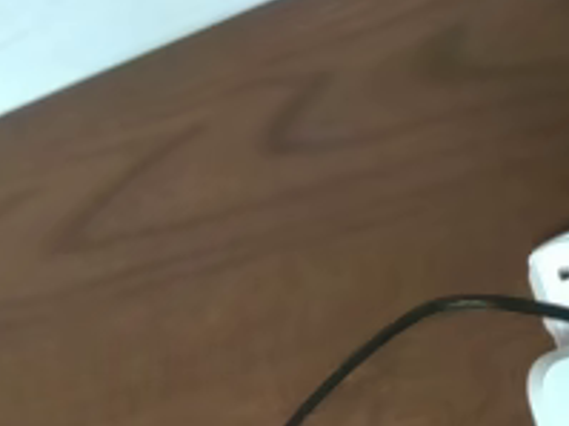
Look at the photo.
The scene depth at the spot at pixel (110, 241) is 20.5 inches.
The estimated depth of the spot at pixel (304, 235) from the camera is 18.7 inches.
The nearer to the camera, of the spot at pixel (393, 204) and the spot at pixel (261, 61), is the spot at pixel (393, 204).
